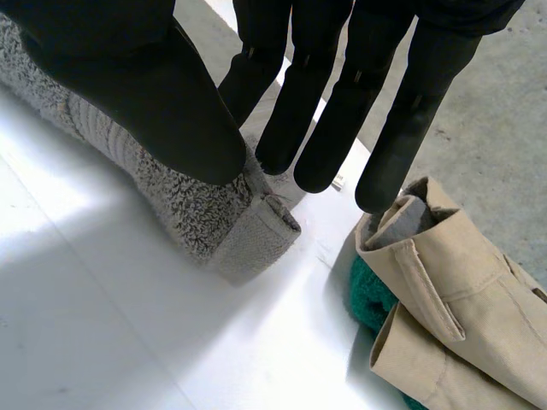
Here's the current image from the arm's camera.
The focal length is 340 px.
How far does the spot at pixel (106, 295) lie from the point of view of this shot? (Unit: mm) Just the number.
145
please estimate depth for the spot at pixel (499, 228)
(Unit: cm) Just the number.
53.6
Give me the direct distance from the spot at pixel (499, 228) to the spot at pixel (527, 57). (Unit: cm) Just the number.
25.4
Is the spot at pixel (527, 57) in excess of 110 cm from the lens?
no
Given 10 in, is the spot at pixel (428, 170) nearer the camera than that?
no
